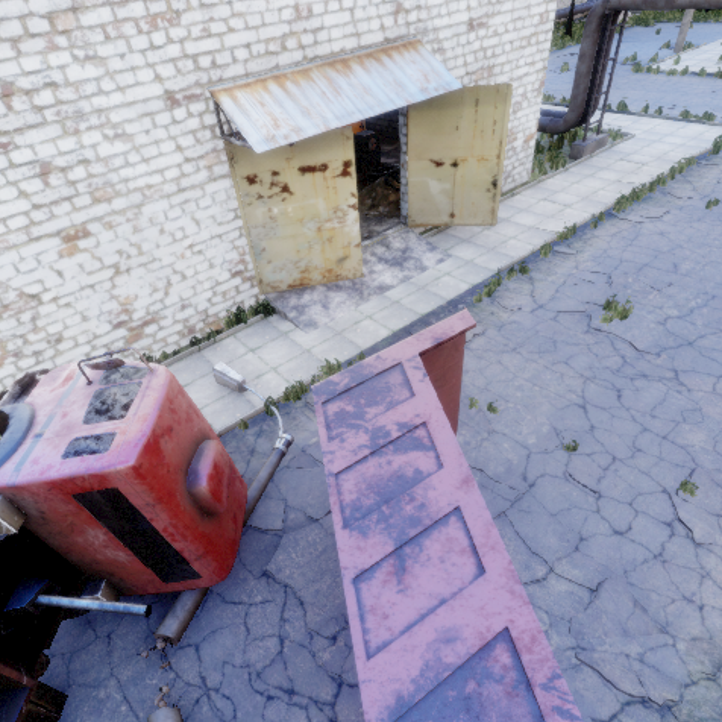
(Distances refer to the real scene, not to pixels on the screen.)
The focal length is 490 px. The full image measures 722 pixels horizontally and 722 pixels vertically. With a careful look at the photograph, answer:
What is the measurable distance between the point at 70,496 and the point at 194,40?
8932 millimetres

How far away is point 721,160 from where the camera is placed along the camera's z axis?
19174 mm

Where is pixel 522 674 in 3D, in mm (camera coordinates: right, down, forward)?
(1182, 2310, 3521)

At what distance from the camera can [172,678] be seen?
6.36m

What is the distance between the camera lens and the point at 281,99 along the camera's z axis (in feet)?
35.0

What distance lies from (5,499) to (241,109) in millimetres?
8469

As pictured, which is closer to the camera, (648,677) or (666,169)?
(648,677)

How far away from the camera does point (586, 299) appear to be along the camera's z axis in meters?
12.7

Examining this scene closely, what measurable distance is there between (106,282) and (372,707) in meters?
10.0

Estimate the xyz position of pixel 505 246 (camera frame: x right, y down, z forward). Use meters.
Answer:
(4.41, -3.47, 15.32)

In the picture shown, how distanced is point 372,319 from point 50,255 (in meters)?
7.34

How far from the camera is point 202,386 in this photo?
36.6 feet

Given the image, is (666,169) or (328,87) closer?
(328,87)

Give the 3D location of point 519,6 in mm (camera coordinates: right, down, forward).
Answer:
(4606, -10345, 15020)

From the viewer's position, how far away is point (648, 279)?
13194mm

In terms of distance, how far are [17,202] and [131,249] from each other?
2214 mm

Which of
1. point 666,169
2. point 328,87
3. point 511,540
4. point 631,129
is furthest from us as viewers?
point 631,129

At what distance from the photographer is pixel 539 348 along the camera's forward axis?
11.4m

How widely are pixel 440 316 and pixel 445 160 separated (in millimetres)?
5059

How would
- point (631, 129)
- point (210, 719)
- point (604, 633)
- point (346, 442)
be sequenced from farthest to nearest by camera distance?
point (631, 129) > point (604, 633) > point (210, 719) > point (346, 442)

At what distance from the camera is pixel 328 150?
37.7 feet

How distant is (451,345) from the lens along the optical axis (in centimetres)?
738

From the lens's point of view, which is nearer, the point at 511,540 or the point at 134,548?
the point at 134,548
